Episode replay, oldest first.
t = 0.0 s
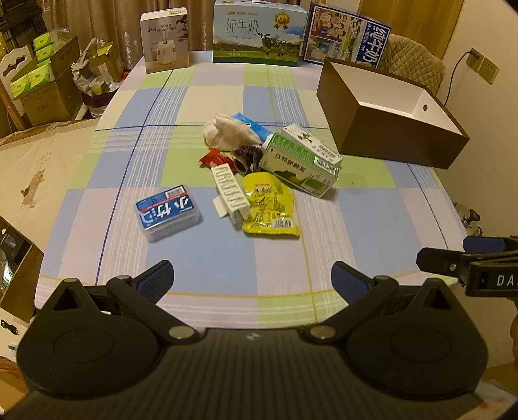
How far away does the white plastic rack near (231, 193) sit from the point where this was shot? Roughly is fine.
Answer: 33 centimeters or so.
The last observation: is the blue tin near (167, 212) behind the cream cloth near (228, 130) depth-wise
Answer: No.
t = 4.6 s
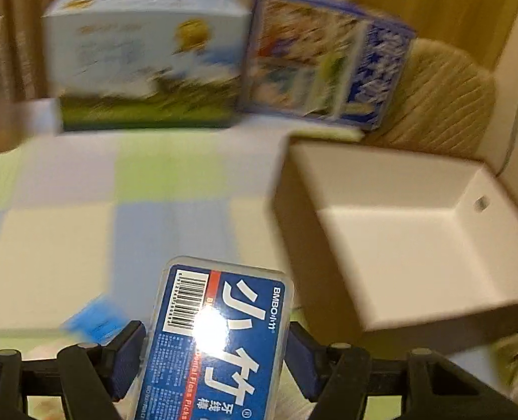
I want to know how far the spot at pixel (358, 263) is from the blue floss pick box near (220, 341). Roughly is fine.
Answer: That's roughly 35 centimeters.
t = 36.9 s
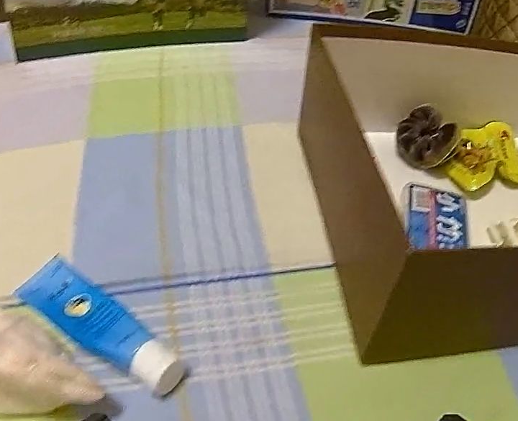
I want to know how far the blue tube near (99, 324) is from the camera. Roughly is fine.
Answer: Somewhere near 34 centimeters.
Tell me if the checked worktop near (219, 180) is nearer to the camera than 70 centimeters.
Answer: Yes.
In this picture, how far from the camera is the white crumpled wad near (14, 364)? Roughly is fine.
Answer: Approximately 25 centimeters.
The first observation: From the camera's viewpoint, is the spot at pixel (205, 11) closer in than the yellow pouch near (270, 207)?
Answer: No.
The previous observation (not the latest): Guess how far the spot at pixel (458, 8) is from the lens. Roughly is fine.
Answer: Roughly 66 centimeters.
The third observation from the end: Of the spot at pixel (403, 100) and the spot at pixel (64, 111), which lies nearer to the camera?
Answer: It looks like the spot at pixel (403, 100) is nearer.
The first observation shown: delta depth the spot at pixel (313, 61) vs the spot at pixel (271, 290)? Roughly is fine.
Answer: I'd say 43 centimeters.
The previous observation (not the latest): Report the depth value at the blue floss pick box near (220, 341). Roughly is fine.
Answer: I'd say 13 centimeters.
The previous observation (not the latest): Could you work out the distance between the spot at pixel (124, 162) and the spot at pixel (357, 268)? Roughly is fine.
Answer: It's about 34 centimeters.
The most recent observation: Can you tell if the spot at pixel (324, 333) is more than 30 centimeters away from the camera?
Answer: Yes.
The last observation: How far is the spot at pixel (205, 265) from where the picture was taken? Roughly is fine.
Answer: Maybe 39 centimeters.
